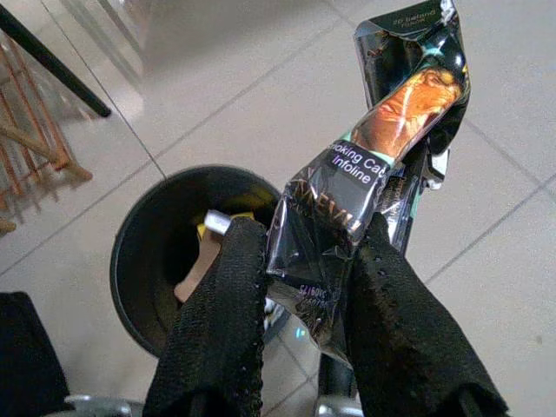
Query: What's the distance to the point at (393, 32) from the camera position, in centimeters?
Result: 10.3 centimeters
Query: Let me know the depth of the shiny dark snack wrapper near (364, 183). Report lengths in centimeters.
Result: 7.3 centimeters
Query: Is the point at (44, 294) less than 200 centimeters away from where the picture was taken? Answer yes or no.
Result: Yes
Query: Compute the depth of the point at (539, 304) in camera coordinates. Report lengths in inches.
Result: 22.7 inches
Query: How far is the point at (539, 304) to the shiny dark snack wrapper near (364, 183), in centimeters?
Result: 67.2 centimeters
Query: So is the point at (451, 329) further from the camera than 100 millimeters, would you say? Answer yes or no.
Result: No
